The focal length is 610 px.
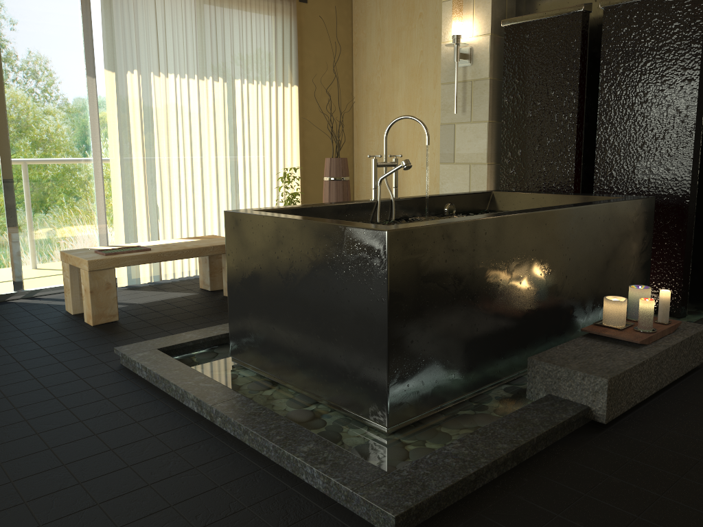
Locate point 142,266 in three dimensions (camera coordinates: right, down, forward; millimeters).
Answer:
(-1630, 96, 4747)

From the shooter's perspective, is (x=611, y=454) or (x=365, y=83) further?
(x=365, y=83)

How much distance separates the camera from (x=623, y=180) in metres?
3.83

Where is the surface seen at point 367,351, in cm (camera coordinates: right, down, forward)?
(6, 35, 217)

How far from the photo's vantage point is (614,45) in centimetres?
377

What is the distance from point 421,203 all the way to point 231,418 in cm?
187

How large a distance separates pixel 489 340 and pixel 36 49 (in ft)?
12.3

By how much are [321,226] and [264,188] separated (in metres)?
3.23

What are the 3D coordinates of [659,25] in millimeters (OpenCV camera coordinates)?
(1802, -1338, 3563)

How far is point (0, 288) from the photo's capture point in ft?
14.1

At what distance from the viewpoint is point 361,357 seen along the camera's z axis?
7.21ft

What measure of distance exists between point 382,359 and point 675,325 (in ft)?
4.83

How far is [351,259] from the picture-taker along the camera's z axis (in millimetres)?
2180

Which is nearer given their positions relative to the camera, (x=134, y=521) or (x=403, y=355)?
(x=134, y=521)

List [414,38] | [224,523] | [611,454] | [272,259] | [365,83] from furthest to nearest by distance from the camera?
[365,83], [414,38], [272,259], [611,454], [224,523]

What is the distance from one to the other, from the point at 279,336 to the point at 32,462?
39.4 inches

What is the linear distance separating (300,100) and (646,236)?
3332 mm

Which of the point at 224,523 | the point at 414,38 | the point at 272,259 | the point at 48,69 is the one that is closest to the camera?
the point at 224,523

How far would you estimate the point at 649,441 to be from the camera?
2.12m

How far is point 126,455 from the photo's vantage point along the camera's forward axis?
81.1 inches

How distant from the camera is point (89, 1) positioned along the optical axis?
4454mm

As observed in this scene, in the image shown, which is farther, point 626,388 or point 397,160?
point 397,160

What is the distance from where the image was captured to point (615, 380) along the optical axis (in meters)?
2.21
